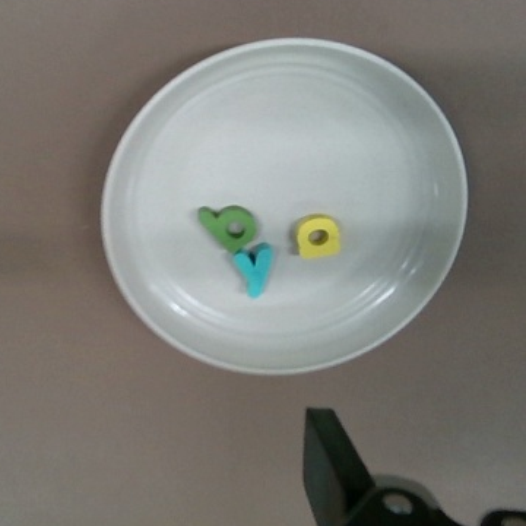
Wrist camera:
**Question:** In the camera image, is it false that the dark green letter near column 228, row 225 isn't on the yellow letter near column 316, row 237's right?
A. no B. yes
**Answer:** A

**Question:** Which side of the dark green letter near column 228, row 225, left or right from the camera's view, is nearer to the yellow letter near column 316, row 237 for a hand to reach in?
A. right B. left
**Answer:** A

